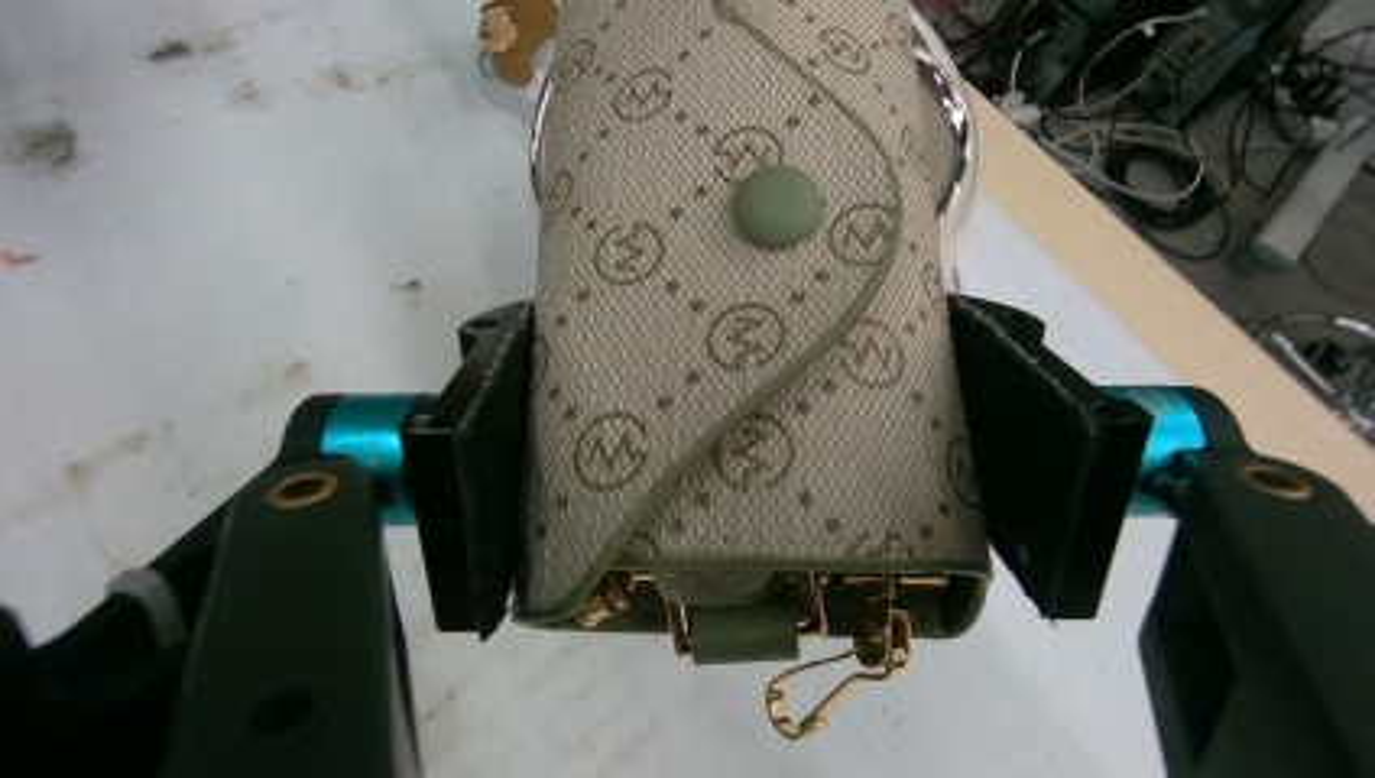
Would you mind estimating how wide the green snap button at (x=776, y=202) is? 1.2 centimeters.
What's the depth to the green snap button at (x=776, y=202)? 9.4 centimeters.
